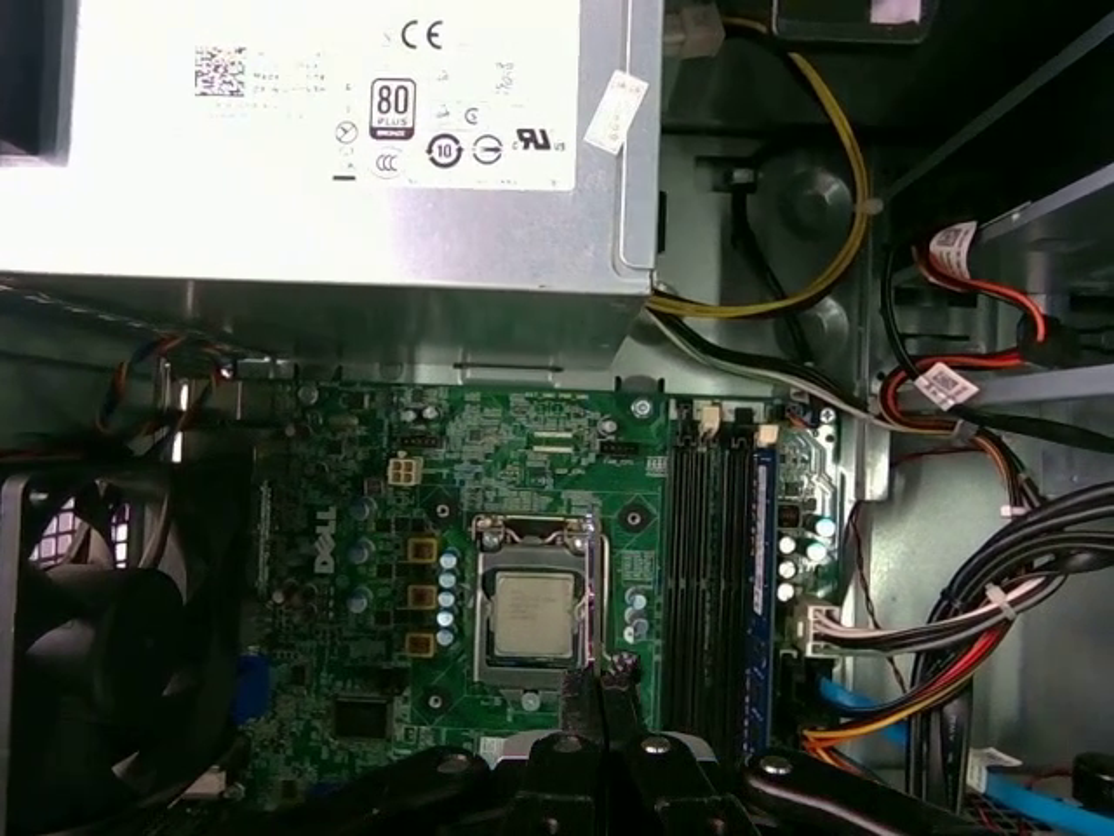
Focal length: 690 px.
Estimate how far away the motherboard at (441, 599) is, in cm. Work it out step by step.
Physical size ≈ 19.9 cm
Edge pixels: (254, 593), (774, 612)
Size in the image = √((774 - 254)² + (612 - 593)²) = 520 px
Distance from the camera = focal length · physical size / size in the image = 690 · 19.9 / 520 = 26.4 cm
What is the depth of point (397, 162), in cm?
13.2
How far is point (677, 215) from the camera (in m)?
0.284
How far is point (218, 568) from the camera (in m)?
0.218
